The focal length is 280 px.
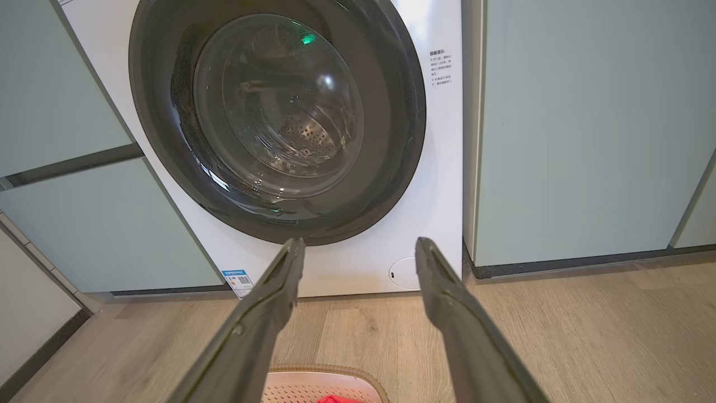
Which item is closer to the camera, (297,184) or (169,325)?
(297,184)

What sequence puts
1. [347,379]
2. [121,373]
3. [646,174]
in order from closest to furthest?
1. [347,379]
2. [646,174]
3. [121,373]

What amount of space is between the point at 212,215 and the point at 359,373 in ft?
1.34

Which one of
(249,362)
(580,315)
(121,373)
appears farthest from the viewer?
(121,373)

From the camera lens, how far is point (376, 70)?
0.41 metres

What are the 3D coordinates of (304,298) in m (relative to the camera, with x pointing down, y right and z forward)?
(0.272, -0.141, 0.758)

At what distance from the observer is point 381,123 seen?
0.45m

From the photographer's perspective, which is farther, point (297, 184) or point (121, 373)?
point (121, 373)

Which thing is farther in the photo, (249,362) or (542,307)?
(542,307)

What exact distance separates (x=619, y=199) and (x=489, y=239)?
0.26 metres

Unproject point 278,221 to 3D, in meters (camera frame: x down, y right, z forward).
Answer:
(0.045, -0.158, 0.563)

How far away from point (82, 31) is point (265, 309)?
62.5 centimetres

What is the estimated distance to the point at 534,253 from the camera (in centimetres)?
60.1

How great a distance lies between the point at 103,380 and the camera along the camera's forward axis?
0.67 meters

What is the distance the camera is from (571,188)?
514 millimetres

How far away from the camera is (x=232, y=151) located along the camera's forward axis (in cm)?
53.6

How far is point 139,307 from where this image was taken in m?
0.88

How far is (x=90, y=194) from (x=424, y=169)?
2.484ft

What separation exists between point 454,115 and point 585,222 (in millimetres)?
376

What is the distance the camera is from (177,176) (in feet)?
1.71

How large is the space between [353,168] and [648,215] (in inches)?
23.88

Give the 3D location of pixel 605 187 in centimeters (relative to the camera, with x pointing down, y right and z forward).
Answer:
(-2.3, 47.8, 50.8)

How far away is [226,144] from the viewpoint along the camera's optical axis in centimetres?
52.7
